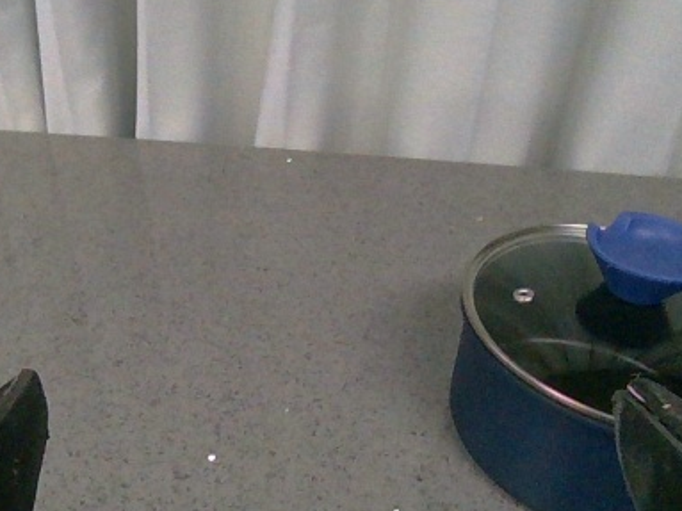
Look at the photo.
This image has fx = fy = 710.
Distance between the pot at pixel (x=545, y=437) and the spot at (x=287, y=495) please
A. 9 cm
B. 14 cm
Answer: B
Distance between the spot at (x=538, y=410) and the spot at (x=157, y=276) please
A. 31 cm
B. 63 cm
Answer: A
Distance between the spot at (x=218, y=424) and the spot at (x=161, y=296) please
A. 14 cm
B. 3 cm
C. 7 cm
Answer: A
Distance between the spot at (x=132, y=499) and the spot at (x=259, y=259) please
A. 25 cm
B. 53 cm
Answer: A
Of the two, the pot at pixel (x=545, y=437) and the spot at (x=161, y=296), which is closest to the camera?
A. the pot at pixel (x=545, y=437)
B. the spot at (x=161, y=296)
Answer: A
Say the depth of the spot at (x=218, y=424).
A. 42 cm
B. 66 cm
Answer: A
